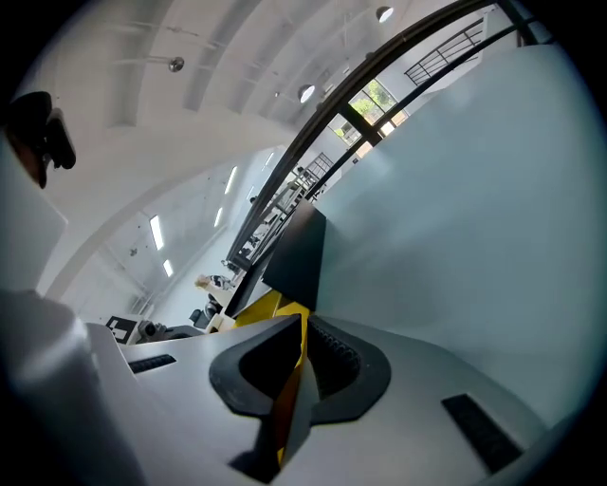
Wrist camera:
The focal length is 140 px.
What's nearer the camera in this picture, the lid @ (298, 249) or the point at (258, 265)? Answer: lid @ (298, 249)
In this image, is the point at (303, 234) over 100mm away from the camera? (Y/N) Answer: Y
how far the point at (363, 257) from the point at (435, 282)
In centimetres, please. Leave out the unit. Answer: 8.8
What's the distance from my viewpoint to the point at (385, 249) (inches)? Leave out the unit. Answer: 5.6
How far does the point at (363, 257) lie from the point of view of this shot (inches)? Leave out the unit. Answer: 6.5
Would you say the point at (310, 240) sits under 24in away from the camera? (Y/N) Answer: Y
